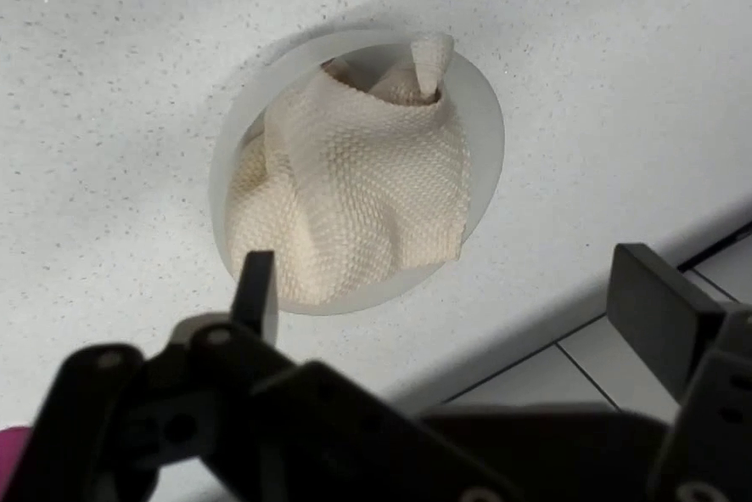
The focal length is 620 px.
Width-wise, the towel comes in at 0.150 m.
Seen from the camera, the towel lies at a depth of 0.342 m.
